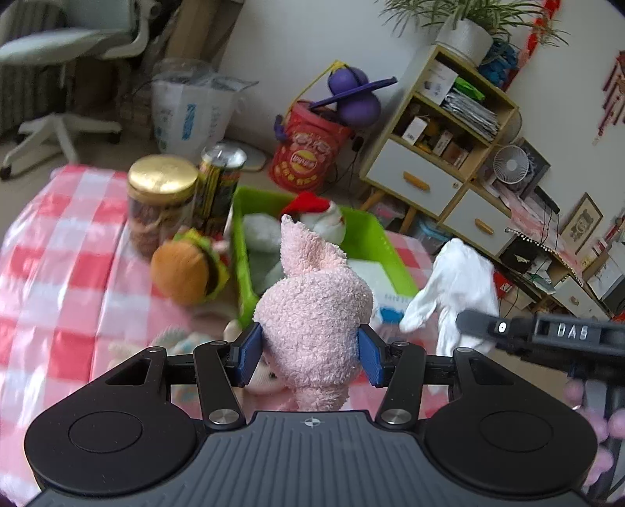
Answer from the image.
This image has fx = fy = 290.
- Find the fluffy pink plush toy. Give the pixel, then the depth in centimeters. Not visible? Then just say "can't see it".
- (313, 308), 14 cm
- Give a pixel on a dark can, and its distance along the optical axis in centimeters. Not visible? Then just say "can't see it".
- (221, 183), 32 cm
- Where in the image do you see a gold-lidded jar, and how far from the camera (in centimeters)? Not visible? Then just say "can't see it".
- (162, 199), 27 cm
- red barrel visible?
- yes
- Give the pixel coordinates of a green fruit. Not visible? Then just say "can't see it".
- can't see it
